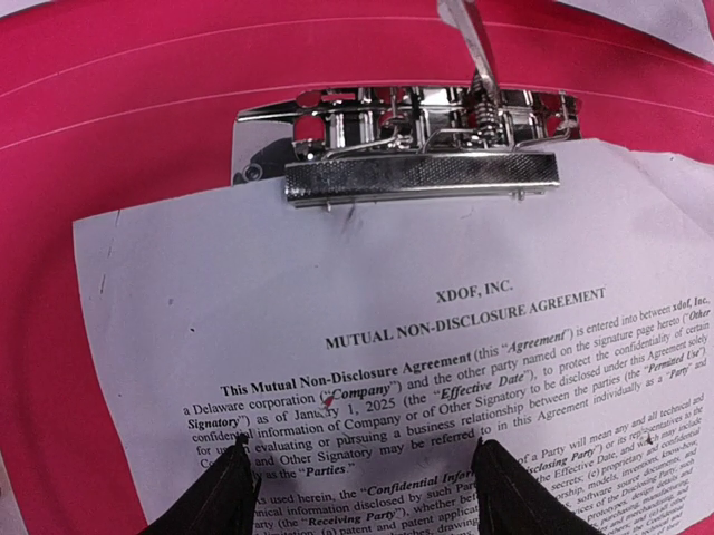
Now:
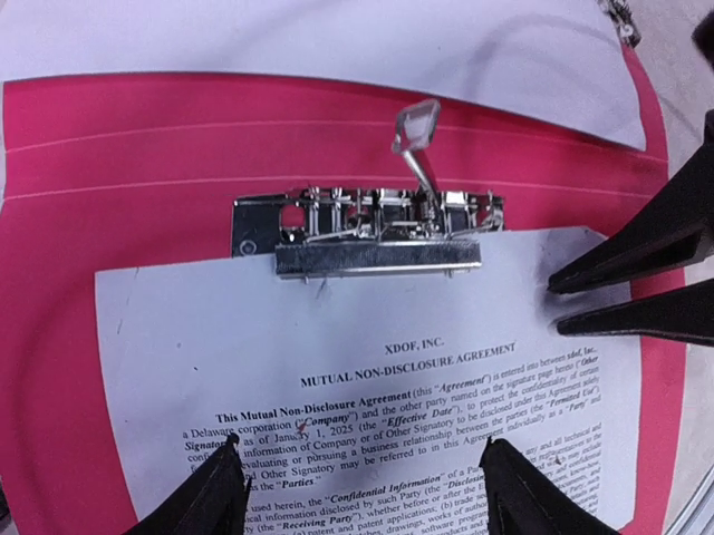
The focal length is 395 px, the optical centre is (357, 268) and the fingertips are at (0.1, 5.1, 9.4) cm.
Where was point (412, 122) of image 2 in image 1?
out of view
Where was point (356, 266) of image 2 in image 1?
[393, 187]
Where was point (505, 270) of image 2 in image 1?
[590, 190]
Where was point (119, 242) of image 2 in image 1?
[99, 183]
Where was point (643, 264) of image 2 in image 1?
out of view
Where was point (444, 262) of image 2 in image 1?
[511, 180]
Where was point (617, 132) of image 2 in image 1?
[688, 42]
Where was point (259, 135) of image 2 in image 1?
[267, 42]
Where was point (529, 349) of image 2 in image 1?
[624, 296]
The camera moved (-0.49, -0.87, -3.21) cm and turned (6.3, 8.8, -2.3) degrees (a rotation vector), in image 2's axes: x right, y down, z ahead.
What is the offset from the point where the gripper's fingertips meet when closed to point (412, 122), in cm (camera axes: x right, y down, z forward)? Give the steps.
In image 1: out of view, so can't triangulate
Depth ≈ 7.6 cm
Right of the camera ≈ 1.1 cm
Down from the camera ≈ -3.0 cm
Offset = (right, down, depth) − fingertips = (1.1, -3.0, 7.6) − (0.1, 5.1, 9.4) = (1.0, -8.1, -1.8) cm
Between the fingers? no
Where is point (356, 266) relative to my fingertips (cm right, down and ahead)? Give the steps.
In image 1: (393, 187)
Lens distortion: small
Without the rotation = (393, 187) rotated by (-6.3, -8.8, 2.3) degrees = (334, 232)
Disparity in y = 232 − 266 = -34 px
Pixels from centre = 232 − 268 = -36 px
Depth = (focal length × move down − pixels from centre × move ahead) ÷ disparity = (395 × (-0.87) − (-36) × (-3.21)) ÷ (-34) = (-343.65 − 115.56) ÷ (-34) = -459.21 ÷ (-34) = 13.5 cm
Right of the camera = (x − centre x) × depth ÷ focal length = (356 − 357) × 13.5 ÷ 395 = 0.0 cm
Down from the camera = (y − centre y) × depth ÷ focal length = (266 − 268) × 13.5 ÷ 395 = -0.1 cm
Offset = (right, down, depth) − fingertips = (0.0, -0.1, 13.5) − (0.1, 5.1, 9.4) = (-0.1, -5.2, 4.1) cm
Between the fingers? no
